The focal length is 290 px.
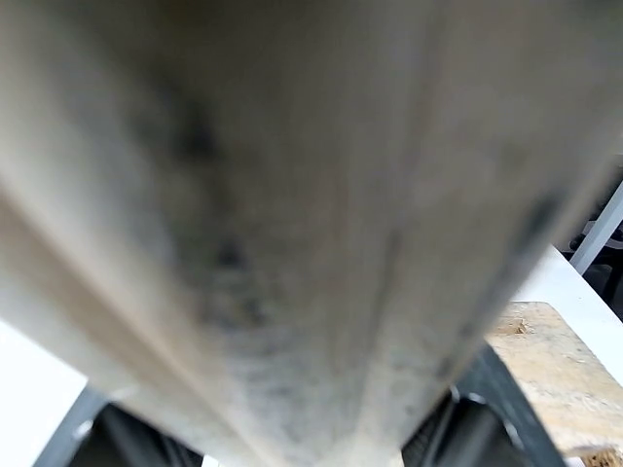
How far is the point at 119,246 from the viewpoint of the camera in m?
0.04

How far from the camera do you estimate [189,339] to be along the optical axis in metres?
0.05

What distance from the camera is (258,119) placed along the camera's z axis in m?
0.04

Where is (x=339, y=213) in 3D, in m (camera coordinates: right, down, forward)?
(0.004, -0.005, 0.040)

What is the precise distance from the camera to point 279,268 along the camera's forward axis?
4.4 centimetres

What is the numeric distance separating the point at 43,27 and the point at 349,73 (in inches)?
1.53

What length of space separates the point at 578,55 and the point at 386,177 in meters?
0.03

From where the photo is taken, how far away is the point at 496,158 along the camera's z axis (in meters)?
0.04

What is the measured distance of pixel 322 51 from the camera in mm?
34

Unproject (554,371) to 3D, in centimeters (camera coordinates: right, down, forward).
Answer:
(16.2, 8.2, 19.7)

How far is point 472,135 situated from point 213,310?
45mm

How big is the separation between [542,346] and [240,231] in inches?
9.89

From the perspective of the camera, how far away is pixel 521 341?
20.9 cm

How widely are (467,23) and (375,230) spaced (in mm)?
26

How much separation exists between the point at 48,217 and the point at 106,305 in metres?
0.02

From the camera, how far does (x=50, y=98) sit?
0.125 feet

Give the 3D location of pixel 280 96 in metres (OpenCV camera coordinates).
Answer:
(-0.004, -0.019, 0.036)

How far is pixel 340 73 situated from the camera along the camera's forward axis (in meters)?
0.04
